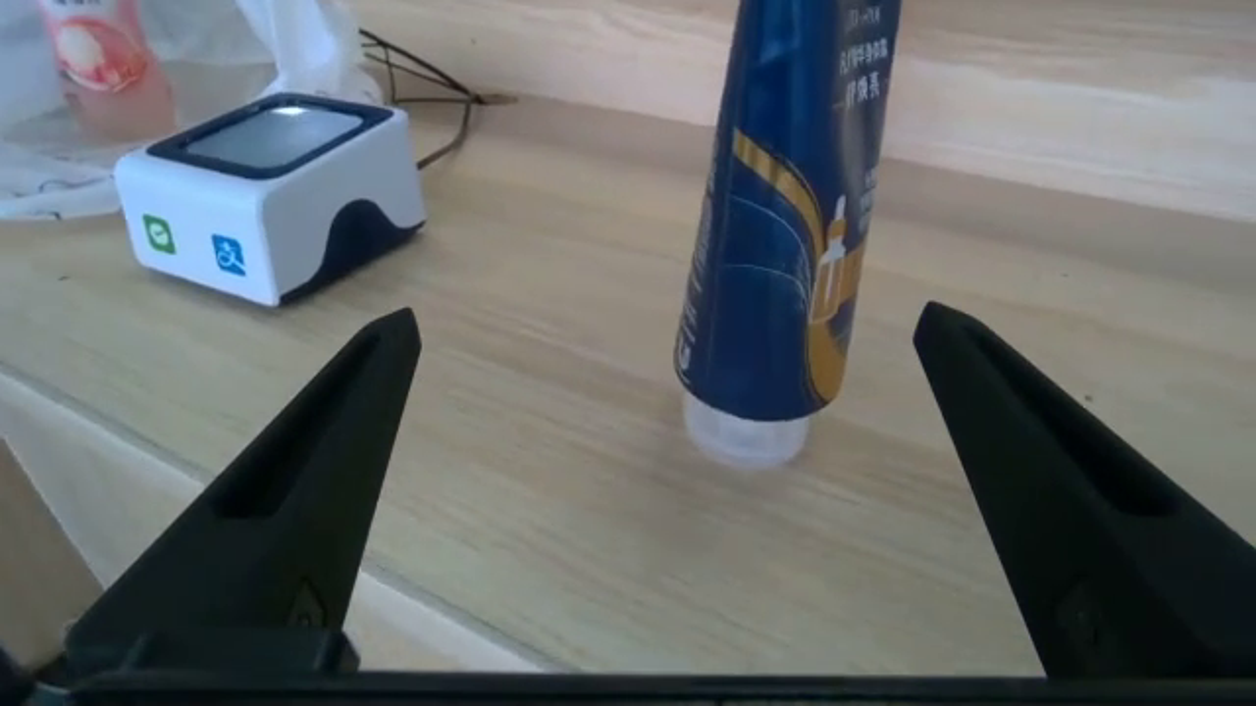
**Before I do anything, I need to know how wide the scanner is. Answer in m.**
Best guess: 0.146 m.

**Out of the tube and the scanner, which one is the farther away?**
The scanner, I'd say.

